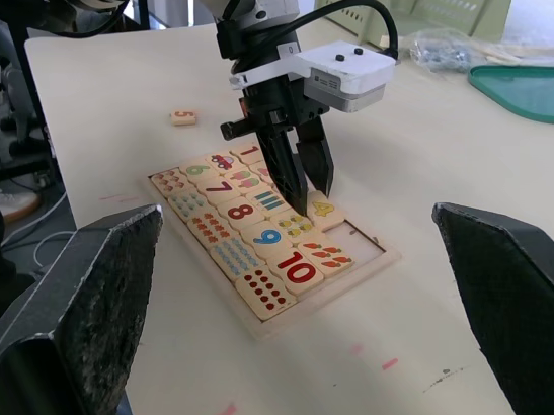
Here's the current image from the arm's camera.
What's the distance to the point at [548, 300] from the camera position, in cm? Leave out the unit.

6.5

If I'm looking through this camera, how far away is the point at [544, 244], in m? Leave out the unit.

0.073

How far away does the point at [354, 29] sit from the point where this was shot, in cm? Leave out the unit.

72.7

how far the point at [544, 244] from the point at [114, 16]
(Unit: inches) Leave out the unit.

13.9

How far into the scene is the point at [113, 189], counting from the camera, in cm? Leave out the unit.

34.1

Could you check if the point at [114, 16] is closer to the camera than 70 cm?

yes

